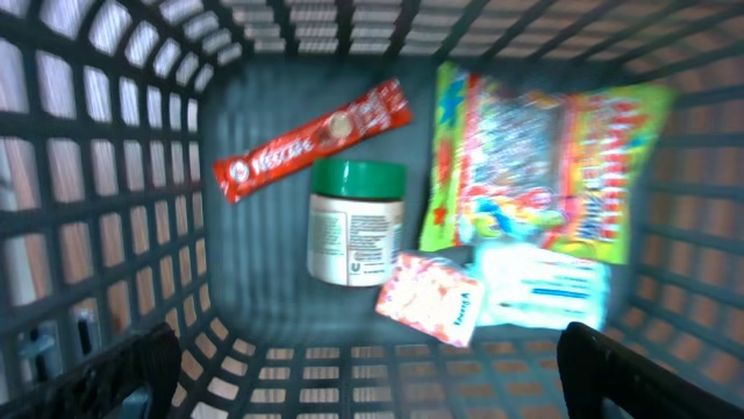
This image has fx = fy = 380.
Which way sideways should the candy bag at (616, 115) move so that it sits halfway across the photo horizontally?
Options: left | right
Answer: left
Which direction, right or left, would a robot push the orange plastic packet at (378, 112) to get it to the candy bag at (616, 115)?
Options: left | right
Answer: right
